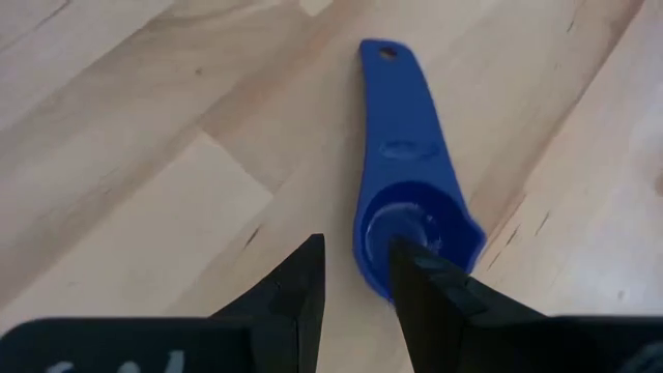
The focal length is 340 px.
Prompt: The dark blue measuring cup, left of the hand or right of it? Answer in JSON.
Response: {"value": "right"}

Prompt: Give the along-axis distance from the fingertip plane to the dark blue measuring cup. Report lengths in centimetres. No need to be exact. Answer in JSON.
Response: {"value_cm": 4}

